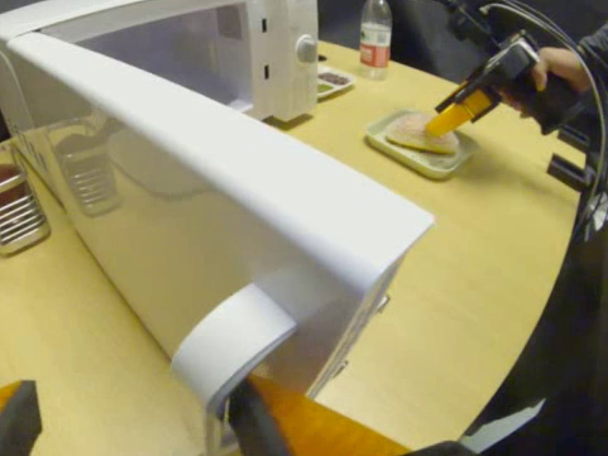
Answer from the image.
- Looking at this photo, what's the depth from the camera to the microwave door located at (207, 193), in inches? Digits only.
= 5.3
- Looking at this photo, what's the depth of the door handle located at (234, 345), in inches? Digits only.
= 5.0
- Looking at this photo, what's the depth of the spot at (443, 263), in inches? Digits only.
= 18.4
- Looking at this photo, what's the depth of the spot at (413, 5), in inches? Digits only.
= 42.2
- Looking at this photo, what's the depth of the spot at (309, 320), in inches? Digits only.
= 5.0
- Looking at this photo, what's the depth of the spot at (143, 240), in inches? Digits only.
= 8.6
